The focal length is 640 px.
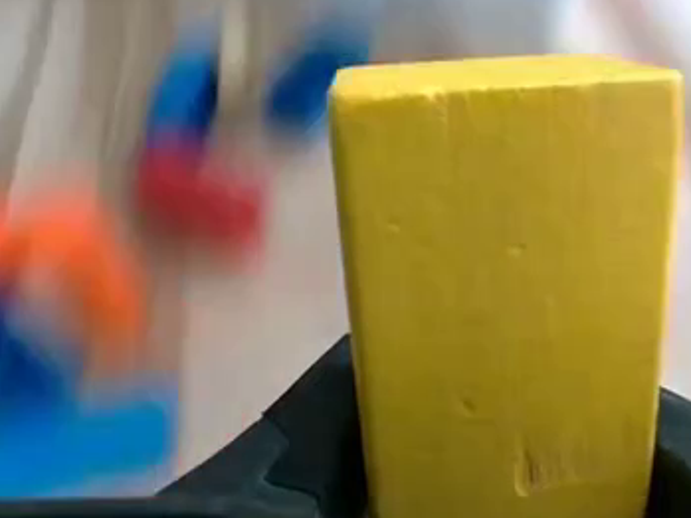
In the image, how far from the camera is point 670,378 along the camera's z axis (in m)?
0.24

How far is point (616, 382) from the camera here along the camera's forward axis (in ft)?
0.19

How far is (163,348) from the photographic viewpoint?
0.27 meters

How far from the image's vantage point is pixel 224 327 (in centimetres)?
27.5

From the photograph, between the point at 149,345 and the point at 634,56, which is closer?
the point at 149,345

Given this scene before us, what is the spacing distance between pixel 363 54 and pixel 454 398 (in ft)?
1.05

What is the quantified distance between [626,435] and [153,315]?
9.67 inches

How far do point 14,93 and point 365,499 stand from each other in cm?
35.3

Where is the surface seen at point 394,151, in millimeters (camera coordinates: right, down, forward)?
(4, -9, 51)

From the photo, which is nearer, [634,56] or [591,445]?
[591,445]

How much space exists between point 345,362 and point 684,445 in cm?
4.6

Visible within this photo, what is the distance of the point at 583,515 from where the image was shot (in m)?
0.07

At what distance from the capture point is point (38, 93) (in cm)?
36.1

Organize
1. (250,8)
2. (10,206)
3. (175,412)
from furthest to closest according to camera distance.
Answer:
1. (250,8)
2. (10,206)
3. (175,412)

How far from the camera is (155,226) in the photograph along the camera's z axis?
0.31m

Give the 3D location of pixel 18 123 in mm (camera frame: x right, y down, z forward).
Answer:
(-168, -71, 350)

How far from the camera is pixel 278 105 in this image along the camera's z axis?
340 millimetres

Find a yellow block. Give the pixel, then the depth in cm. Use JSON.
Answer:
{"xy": [503, 323], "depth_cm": 5.7}
